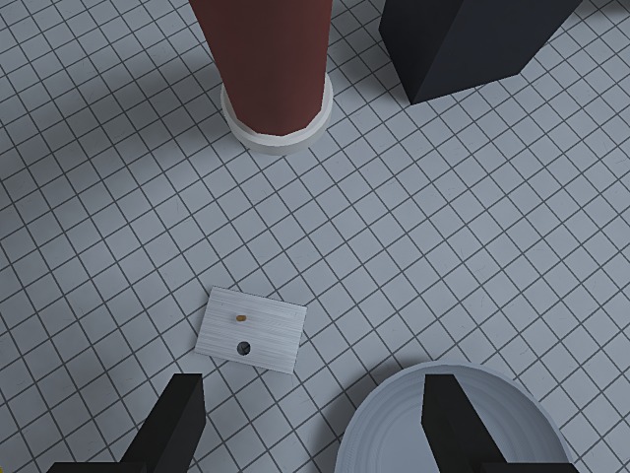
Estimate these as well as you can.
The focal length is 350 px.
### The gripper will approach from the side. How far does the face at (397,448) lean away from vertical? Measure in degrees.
90 degrees

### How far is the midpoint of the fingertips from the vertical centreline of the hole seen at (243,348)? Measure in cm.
4.5 cm

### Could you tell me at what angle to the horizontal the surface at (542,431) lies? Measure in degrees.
57 degrees

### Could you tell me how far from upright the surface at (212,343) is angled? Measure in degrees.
90 degrees

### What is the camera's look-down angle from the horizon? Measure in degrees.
77 degrees

